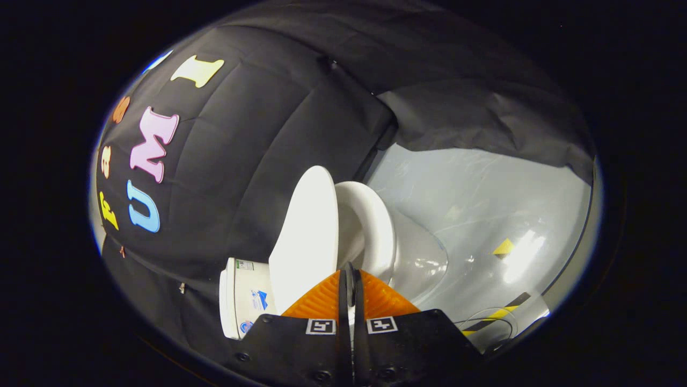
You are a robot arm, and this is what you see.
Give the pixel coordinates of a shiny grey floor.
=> [483, 193]
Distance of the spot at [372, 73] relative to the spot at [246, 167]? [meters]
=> 0.760
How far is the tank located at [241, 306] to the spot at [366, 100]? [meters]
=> 1.139
